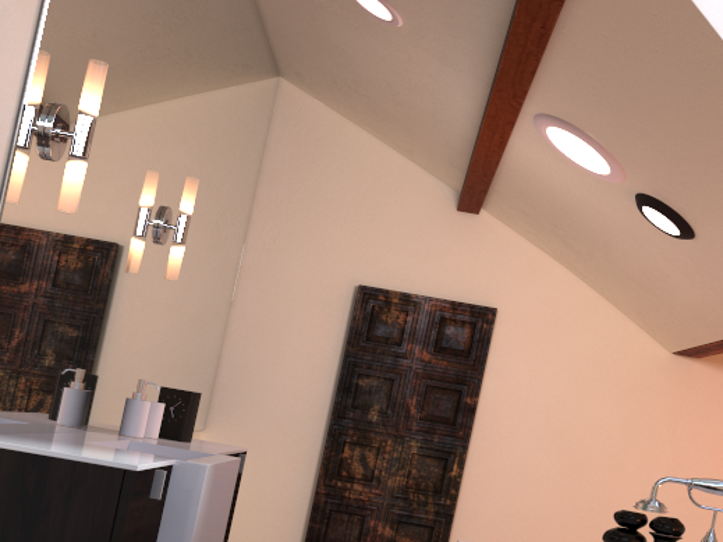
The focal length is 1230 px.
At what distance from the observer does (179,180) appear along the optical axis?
13.5 ft

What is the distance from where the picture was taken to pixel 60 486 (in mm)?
2445

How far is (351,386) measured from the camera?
5.61 metres

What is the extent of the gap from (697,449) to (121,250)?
3.16m

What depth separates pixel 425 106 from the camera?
4.76 metres

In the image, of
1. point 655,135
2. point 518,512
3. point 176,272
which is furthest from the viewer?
point 518,512

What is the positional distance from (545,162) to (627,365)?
63.6 inches

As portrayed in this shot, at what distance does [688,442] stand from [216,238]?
2.35 m

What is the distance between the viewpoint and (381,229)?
18.9 ft

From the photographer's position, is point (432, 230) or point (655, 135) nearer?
point (655, 135)

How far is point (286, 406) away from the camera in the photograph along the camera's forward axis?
18.6 ft

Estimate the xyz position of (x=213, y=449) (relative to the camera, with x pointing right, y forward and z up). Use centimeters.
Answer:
(-45, 373, -54)

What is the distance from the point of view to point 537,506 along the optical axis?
5574mm

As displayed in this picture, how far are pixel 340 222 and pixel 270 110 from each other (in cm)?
60

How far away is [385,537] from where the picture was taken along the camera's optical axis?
552cm

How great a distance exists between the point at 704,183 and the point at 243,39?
2.02 meters

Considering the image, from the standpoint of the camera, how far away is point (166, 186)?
393 centimetres

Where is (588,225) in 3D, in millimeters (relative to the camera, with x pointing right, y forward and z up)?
(870, 4746, 175)

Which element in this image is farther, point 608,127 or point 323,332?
point 323,332

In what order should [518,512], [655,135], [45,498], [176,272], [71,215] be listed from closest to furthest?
[45,498]
[71,215]
[655,135]
[176,272]
[518,512]

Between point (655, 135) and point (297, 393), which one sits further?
point (297, 393)

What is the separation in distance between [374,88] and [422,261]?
3.34 ft

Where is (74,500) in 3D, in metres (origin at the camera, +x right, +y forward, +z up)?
(-0.57, 2.44, -0.46)
